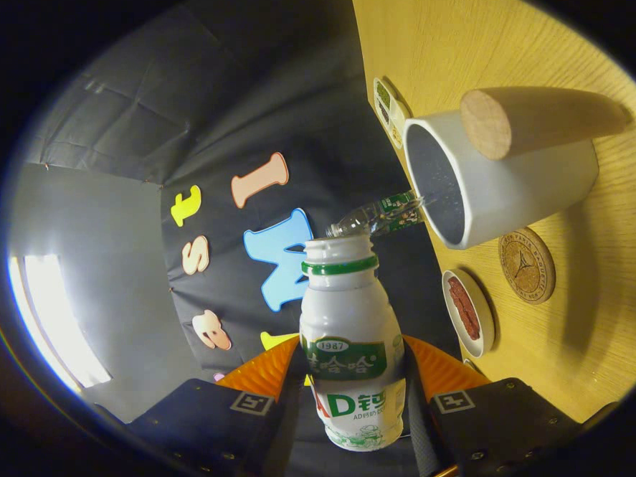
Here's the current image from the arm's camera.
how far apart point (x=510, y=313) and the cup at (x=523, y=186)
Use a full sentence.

From point (x=510, y=313) to the cup at (x=523, y=186) it is 0.240 meters.

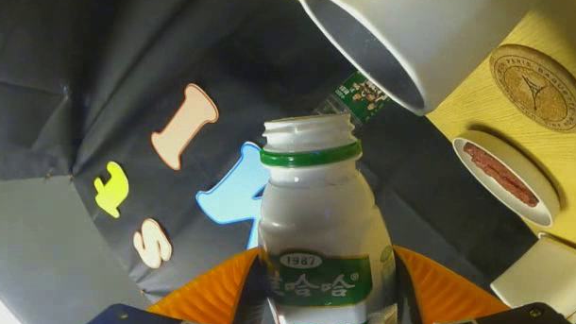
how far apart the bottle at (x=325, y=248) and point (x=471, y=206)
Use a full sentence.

From the bottle at (x=325, y=248) to point (x=471, y=206) it is 0.653 meters.

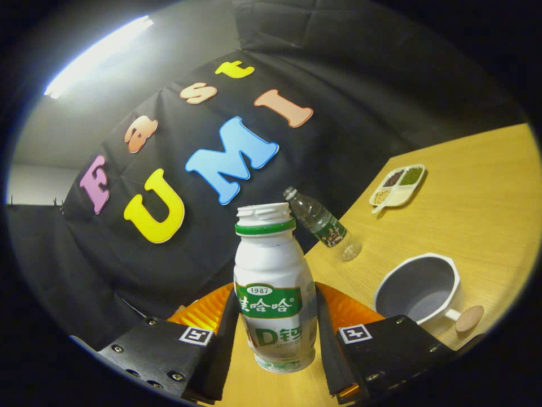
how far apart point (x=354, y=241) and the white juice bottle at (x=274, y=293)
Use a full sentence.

From point (x=354, y=241) to the white juice bottle at (x=274, y=293) it is 0.300 meters.

